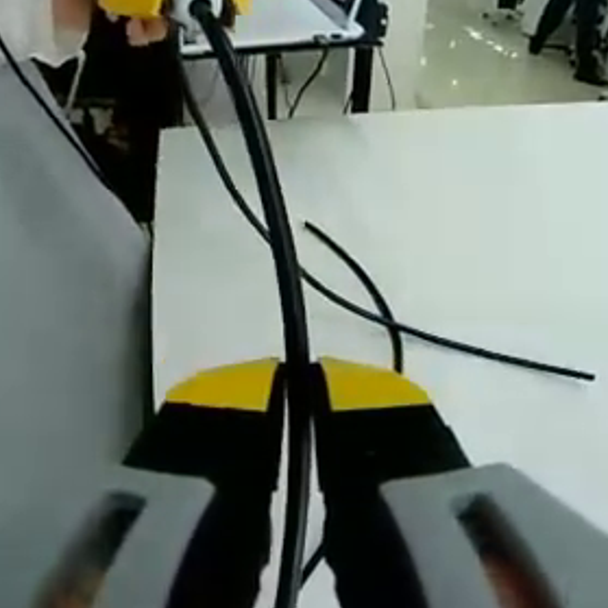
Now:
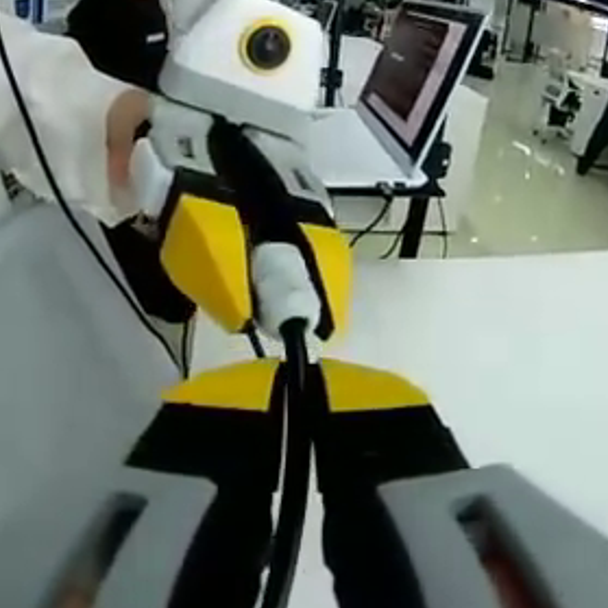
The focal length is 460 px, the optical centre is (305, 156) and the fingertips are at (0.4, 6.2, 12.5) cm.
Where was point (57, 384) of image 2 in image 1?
[22, 237]
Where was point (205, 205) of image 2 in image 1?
out of view
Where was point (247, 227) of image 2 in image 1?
out of view
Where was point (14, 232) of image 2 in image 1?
out of view
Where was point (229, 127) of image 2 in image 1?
out of view
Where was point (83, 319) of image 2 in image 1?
[43, 177]
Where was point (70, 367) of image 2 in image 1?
[34, 221]
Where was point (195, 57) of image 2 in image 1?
out of view
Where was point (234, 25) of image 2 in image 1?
out of view
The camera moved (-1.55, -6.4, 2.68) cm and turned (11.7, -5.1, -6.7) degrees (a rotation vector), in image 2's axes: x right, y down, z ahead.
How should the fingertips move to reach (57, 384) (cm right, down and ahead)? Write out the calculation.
In image 1: (22, 237)
Lens distortion: too large to triangulate
Depth by eye: about 25.7 cm
Right of the camera: about -17.2 cm
Down from the camera: about 15.9 cm
Offset = (right, down, depth) - fingertips = (-17.2, 15.9, 25.7) - (0.4, 6.2, 12.5) = (-17.6, 9.7, 13.2) cm
If I closed now, would that point be between the fingertips? no
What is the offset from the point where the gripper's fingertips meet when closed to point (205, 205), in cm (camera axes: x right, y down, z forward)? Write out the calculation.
In image 1: out of view, so can't triangulate
Depth by eye: about 15.5 cm
Right of the camera = (x - centre x) * depth / focal length = (205 - 305) * 15.5 / 460 = -3.4 cm
Down from the camera = (y - centre y) * depth / focal length = (205 - 156) * 15.5 / 460 = 1.7 cm
Offset = (right, down, depth) - fingertips = (-3.4, 1.7, 15.5) - (0.4, 6.2, 12.5) = (-3.8, -4.5, 3.0) cm
If I closed now, would that point be between the fingertips? no
